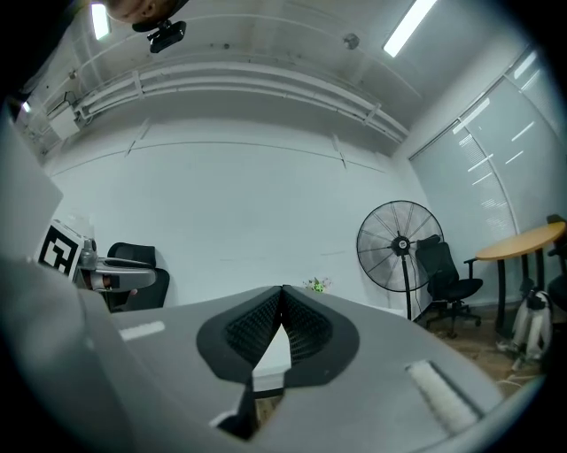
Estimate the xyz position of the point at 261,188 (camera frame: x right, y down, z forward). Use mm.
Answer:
(-188, -293, 1076)

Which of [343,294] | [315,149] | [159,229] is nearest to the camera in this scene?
[159,229]

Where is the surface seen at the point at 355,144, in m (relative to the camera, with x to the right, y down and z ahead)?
(1.092, -1.214, 1.747)

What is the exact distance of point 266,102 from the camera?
163.2 cm

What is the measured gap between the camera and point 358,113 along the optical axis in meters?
1.342

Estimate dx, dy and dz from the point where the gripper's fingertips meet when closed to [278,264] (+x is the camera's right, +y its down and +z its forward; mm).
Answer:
(-34, 236, 801)

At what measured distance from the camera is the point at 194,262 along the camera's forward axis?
2.523ft

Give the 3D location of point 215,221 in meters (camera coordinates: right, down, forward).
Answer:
(-0.490, -0.013, 0.893)

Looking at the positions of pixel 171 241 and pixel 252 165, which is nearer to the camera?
pixel 171 241

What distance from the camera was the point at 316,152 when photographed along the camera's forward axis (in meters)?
1.404

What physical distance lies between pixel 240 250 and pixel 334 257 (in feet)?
2.382

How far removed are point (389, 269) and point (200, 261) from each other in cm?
147.2

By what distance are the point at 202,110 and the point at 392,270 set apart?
2.783m

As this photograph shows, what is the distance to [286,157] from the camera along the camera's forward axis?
1263 mm

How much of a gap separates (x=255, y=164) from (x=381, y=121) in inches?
79.74

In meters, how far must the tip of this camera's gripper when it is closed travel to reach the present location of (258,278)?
0.818

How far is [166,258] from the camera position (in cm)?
71.9

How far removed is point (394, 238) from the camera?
973 millimetres

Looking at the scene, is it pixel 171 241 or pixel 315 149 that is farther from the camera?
pixel 315 149

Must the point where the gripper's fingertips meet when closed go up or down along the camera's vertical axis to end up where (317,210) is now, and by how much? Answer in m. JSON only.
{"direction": "up", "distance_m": 0.169}

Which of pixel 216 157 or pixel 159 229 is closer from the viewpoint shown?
pixel 159 229

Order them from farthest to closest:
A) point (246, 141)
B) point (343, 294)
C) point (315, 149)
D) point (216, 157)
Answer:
point (315, 149), point (246, 141), point (216, 157), point (343, 294)

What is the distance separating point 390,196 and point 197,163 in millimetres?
2286

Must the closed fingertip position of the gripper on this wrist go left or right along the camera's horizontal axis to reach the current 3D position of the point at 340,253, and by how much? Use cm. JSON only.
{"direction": "right", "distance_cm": 47.5}

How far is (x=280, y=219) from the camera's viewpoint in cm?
102.3

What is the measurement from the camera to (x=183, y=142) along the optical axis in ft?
3.402

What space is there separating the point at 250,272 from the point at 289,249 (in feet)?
1.030
